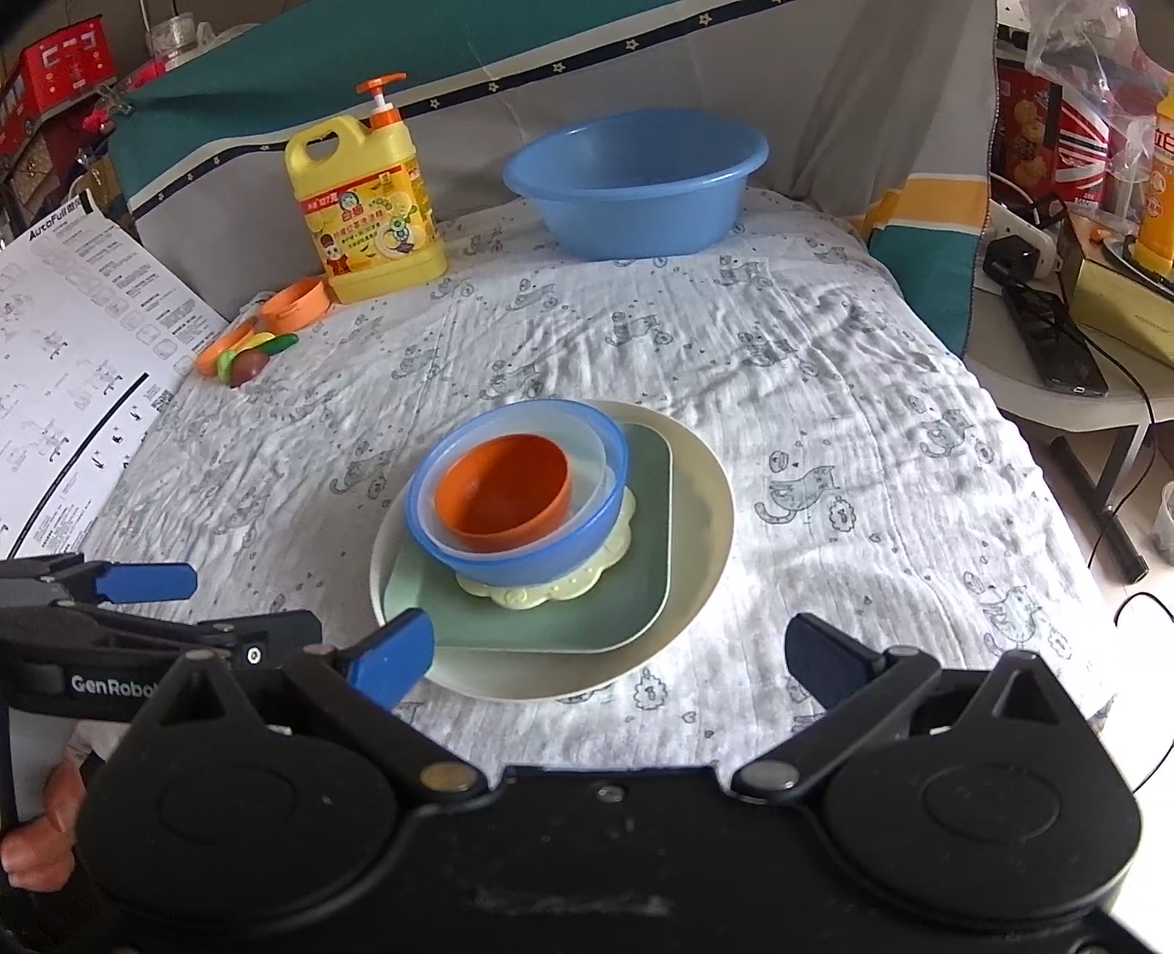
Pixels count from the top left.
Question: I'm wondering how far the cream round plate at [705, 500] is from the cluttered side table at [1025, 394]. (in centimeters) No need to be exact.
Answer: 36

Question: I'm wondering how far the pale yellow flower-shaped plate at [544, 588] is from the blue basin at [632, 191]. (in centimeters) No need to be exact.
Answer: 34

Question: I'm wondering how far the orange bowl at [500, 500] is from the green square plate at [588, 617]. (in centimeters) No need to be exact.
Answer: 7

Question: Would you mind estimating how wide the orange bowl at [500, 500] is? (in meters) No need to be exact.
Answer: 0.07

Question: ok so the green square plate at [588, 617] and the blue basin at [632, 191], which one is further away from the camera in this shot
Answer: blue basin

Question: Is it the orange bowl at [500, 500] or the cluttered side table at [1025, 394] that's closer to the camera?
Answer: orange bowl

